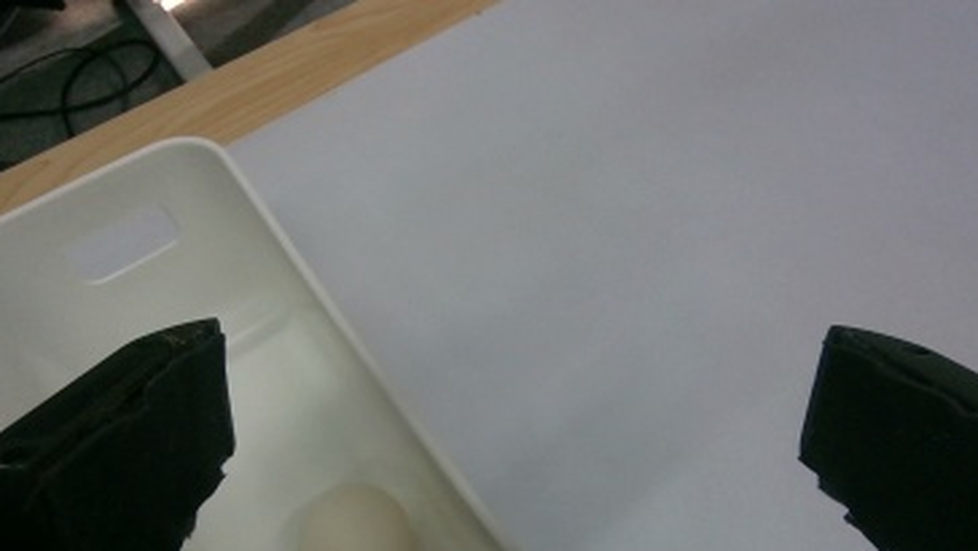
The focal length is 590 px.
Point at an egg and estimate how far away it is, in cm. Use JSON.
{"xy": [356, 536], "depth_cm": 22.3}
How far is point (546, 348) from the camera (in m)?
0.269
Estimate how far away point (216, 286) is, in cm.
26.3
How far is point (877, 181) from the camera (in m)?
0.310
